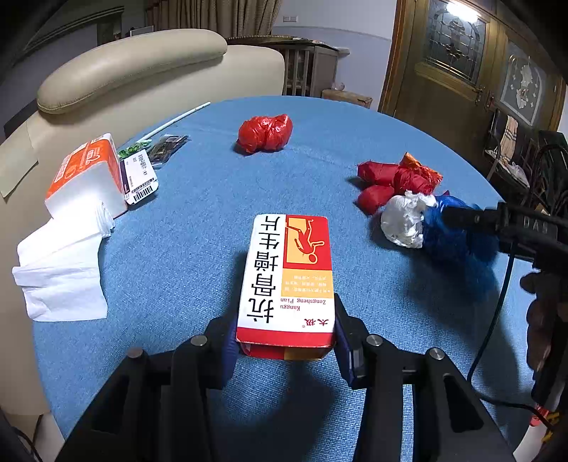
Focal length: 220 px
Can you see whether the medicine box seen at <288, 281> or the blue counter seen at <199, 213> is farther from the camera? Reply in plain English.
The blue counter.
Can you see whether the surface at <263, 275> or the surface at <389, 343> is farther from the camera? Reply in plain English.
The surface at <263, 275>.
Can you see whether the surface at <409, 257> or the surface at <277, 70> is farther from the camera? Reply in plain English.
The surface at <277, 70>.
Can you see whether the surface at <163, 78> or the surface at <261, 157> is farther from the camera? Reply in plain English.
The surface at <163, 78>.
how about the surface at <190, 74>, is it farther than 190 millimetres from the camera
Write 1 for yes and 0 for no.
1
